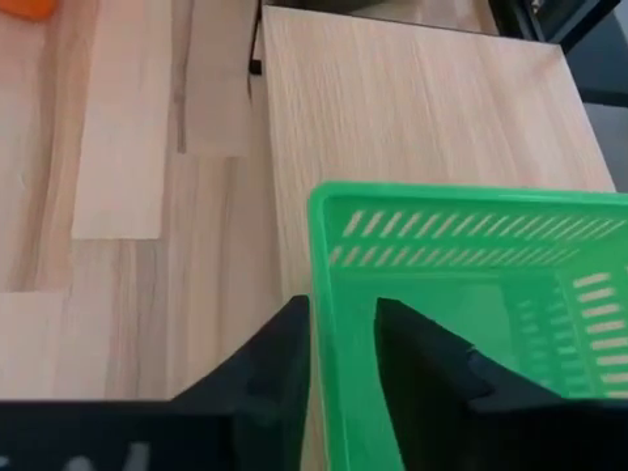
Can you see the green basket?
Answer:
yep
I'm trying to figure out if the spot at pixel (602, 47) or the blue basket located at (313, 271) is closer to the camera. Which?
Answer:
not in this picture
